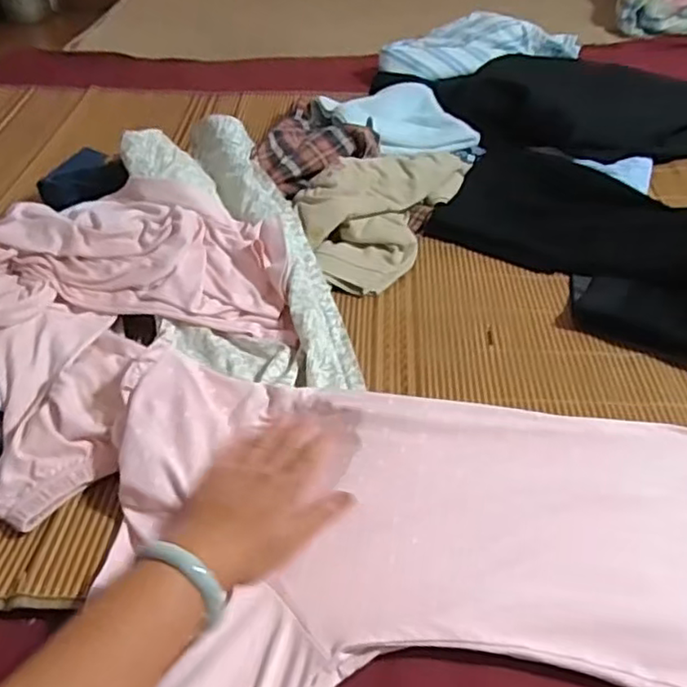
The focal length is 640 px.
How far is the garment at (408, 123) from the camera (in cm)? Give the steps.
Endpoints: (316, 98), (479, 142)
True size ≈ 26.2 cm
Apparent size = sqrt((479 - 316)^2 + (142 - 98)^2) = 169 px
Depth = focal length * true size / apparent size = 640 * 26.2 / 169 = 99.2 cm
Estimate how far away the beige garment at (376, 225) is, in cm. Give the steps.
Endpoints: (295, 195), (456, 194)
True size ≈ 21.2 cm
Apparent size = sqrt((456 - 295)^2 + (195 - 194)^2) = 161 px
Depth = focal length * true size / apparent size = 640 * 21.2 / 161 = 84.3 cm
